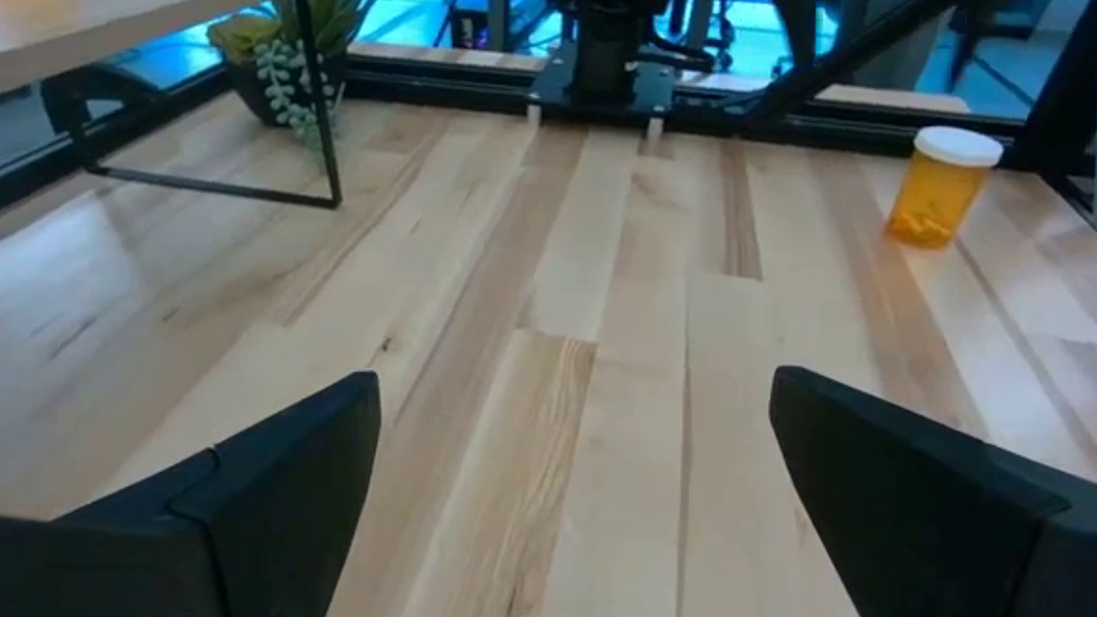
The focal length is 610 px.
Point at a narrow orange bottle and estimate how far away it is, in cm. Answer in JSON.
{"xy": [956, 155], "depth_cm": 36.0}
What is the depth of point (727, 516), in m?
0.23
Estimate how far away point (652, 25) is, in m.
0.52
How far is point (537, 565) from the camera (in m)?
0.21
